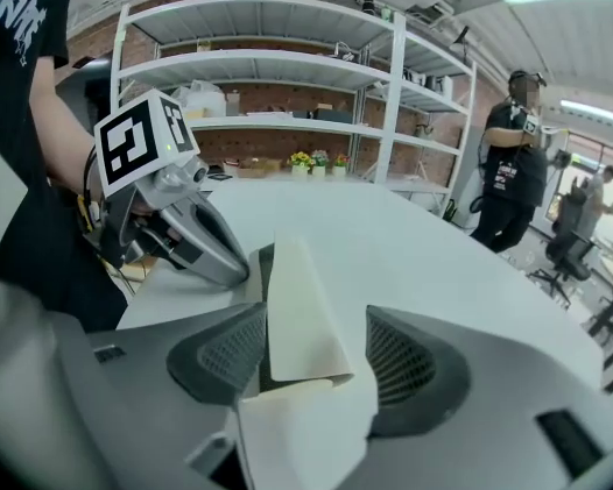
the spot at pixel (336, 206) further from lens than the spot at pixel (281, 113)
no
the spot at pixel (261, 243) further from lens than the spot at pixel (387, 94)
no
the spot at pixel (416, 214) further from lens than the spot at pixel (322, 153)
no
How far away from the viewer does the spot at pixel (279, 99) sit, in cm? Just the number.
129.9
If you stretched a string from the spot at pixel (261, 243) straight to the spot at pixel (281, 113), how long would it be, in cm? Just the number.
102.9
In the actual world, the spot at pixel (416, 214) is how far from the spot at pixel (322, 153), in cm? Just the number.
124.6
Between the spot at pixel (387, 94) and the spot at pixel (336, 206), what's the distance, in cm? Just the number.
126.5
